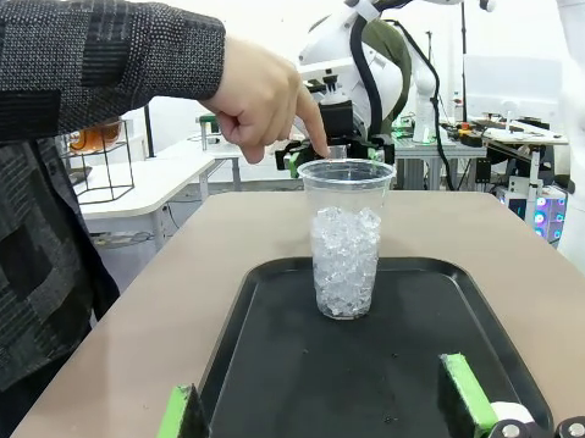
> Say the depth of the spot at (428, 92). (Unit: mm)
Roughly 2240 mm
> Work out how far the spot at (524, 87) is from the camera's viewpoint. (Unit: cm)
Roughly 214.7 cm
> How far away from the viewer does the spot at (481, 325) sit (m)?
Roughly 0.404 m
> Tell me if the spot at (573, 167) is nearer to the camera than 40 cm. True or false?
False
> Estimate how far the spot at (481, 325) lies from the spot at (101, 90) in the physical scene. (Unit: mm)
Roughly 393 mm
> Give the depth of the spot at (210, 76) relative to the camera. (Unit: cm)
Roughly 30.3 cm
